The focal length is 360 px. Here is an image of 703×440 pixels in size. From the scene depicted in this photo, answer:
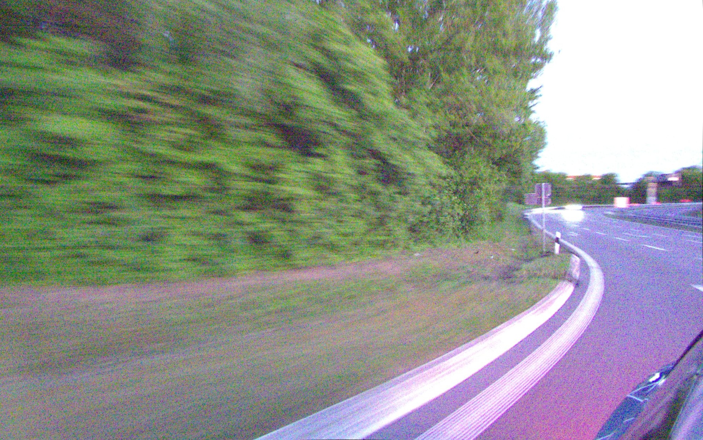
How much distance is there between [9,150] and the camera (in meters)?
5.04

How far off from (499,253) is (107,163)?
13.5 meters

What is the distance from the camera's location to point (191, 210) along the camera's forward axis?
24.2 feet

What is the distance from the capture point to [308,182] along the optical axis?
7.55 meters

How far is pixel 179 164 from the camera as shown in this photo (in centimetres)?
609

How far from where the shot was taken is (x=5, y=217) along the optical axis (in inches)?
205

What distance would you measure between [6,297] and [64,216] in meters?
1.23

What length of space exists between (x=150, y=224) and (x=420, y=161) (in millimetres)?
6849

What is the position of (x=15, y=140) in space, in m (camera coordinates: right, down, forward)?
(-4.77, -1.04, 5.24)

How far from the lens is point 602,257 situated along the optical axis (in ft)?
45.1

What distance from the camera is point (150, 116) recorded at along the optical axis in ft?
17.2

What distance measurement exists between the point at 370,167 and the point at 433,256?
131 inches

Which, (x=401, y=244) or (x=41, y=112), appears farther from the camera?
(x=401, y=244)

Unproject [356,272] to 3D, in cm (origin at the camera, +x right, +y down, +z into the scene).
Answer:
(21, 126, 834)

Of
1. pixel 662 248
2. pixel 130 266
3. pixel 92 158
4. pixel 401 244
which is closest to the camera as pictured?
pixel 92 158

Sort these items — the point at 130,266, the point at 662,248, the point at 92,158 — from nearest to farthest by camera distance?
the point at 92,158 → the point at 130,266 → the point at 662,248

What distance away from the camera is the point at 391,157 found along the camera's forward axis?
9766mm

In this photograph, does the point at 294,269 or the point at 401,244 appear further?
the point at 401,244

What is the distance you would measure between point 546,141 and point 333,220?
18604mm

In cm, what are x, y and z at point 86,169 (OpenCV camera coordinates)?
(-399, -68, 558)

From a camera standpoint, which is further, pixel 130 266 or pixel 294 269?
pixel 294 269

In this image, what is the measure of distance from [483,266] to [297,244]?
6.10 meters

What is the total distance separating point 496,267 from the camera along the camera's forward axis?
11.7 m
